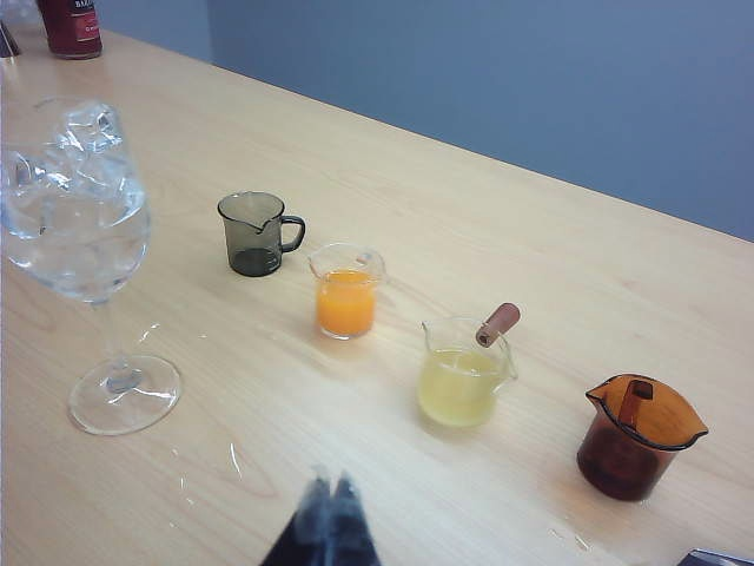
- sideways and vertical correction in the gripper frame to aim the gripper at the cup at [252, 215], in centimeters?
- It's 12.4 centimeters left and 13.1 centimeters down in the gripper's frame.
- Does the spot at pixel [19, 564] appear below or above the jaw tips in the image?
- The spot at pixel [19, 564] appears below the jaw tips in the image.
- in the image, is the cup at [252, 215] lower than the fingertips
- No.
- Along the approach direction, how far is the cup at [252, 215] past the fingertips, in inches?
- Approximately 15.8 inches.
